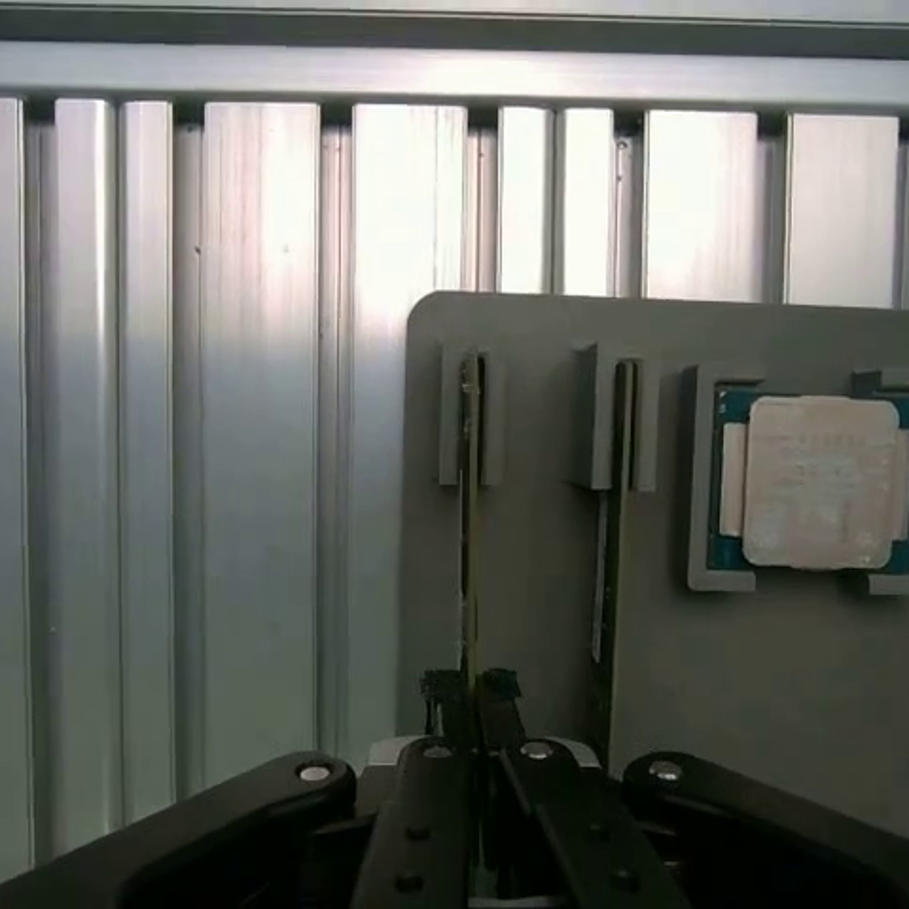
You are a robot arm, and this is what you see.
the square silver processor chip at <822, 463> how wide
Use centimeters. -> 3.9
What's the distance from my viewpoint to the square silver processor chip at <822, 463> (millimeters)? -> 186
